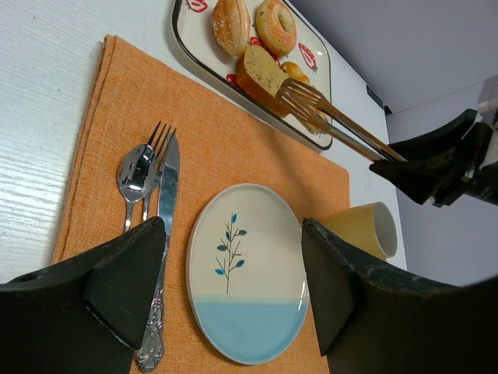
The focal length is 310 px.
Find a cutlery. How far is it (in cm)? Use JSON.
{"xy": [135, 178], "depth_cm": 27.8}
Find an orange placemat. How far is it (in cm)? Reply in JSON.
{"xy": [229, 148], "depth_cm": 38.8}
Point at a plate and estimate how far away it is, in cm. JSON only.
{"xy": [247, 287], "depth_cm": 35.7}
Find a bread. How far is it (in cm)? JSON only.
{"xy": [260, 77], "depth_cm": 43.3}
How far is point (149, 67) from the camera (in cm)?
31.7
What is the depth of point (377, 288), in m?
0.065
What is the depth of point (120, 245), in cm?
10.3
